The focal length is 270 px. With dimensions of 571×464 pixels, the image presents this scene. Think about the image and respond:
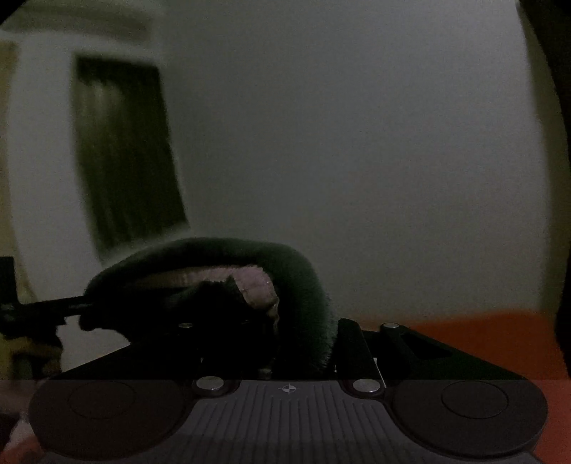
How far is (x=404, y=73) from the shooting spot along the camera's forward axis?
76.3 centimetres

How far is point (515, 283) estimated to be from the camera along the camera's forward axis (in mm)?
820

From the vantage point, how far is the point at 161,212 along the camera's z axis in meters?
1.168

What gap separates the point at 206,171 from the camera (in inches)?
46.06

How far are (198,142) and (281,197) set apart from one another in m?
0.496

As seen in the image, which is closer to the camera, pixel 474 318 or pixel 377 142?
pixel 474 318

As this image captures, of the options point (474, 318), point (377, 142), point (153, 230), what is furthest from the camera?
point (153, 230)

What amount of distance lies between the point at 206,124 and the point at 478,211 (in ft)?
3.989

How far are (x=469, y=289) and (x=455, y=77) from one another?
2.774 feet

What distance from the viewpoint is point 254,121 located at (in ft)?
3.310

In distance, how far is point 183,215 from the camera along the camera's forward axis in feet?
4.260

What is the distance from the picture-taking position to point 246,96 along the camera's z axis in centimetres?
97.8

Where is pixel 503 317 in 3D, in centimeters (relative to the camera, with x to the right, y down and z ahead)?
(69.3, 23.7, 63.0)

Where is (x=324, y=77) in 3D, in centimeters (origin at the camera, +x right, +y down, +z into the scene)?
(12.5, -64.0, 85.8)

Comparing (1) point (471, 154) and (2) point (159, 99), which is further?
(2) point (159, 99)

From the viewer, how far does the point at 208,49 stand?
0.936 metres

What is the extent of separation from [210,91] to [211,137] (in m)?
0.225
